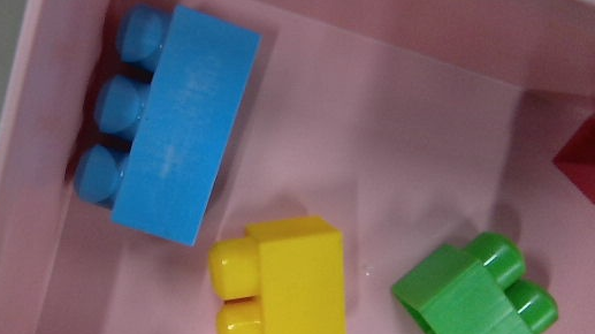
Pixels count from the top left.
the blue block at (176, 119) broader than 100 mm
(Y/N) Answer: N
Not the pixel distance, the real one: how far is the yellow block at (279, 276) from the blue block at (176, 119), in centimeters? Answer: 8.3 cm
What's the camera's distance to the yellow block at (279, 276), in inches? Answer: 9.3 in
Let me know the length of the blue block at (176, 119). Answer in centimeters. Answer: 9.4 cm
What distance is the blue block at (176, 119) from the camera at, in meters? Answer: 0.223 m
